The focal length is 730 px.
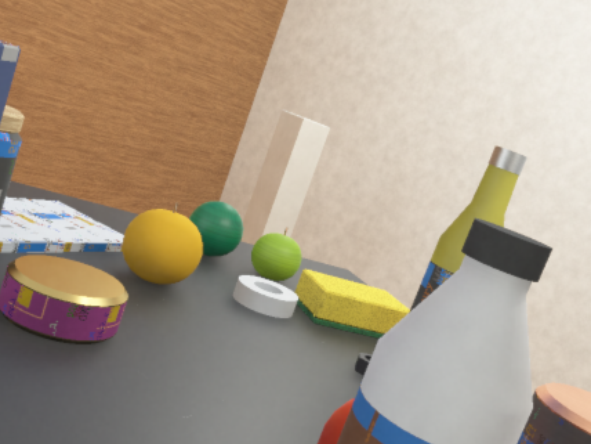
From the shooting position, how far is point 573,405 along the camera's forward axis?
366 mm

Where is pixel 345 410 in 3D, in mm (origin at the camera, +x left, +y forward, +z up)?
(-28, 394, -103)

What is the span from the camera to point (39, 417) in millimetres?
394

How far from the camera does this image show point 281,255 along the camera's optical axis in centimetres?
84.5

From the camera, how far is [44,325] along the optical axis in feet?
1.599

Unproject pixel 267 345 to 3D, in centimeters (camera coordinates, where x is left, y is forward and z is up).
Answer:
(2.5, 63.9, -10.8)

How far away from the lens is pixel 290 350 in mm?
647

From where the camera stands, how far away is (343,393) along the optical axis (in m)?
0.588

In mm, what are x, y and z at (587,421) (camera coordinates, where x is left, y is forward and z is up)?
(-143, 350, -97)

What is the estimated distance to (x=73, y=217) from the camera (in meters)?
0.789

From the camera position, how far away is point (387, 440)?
9.98 inches

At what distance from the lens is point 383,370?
0.858 ft
